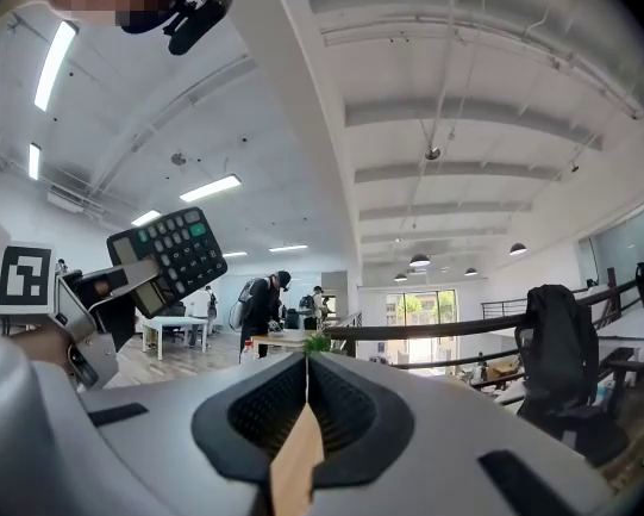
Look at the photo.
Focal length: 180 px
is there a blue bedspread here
no

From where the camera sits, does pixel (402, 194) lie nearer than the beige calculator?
I don't see the beige calculator anywhere in the frame.

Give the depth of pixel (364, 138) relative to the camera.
2.75 m

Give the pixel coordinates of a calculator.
(168, 258)

